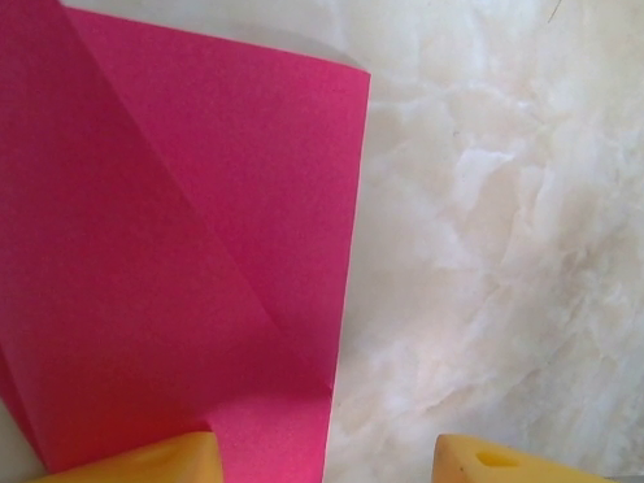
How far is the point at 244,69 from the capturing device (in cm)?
7.6

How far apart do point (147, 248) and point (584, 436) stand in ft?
0.698

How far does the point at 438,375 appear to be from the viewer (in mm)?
132

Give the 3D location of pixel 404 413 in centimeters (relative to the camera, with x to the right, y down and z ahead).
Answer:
(2.1, 4.3, 12.7)

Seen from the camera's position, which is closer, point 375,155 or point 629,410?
point 375,155

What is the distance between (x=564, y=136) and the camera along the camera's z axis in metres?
0.141

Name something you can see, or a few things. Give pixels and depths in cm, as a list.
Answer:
- pink paper (175, 242): 7.5 cm

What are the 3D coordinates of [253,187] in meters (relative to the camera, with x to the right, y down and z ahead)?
(-0.011, -0.008, 0.081)

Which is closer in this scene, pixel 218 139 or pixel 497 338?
pixel 218 139

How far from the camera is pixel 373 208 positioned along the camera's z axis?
0.335 ft

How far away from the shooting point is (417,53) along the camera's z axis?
10.0cm

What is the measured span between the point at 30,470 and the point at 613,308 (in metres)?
0.198

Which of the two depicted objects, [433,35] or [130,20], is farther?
[433,35]

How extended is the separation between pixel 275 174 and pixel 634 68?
131 millimetres

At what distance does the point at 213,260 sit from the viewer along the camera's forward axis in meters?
0.080

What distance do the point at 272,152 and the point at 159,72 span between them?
0.021 meters

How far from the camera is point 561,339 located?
0.173 meters

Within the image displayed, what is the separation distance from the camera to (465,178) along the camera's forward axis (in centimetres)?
11.8
